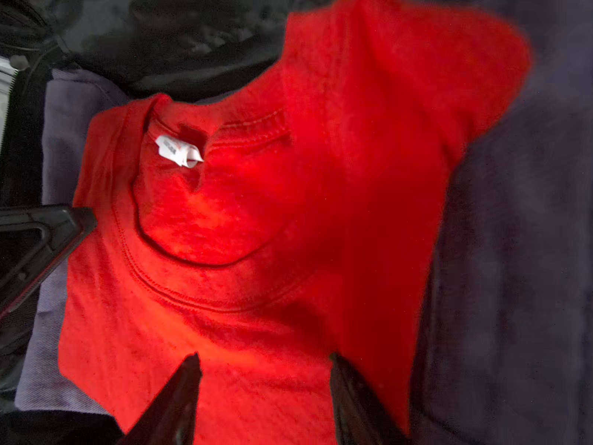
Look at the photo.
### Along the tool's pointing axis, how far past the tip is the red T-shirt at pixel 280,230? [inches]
Something like 1.2 in.

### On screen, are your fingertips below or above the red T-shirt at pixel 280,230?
The fingertips appear below the red T-shirt at pixel 280,230 in the image.

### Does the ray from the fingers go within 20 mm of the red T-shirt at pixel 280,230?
No.

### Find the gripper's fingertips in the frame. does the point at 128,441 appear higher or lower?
In the frame, the point at 128,441 appears lower than the gripper's fingertips.

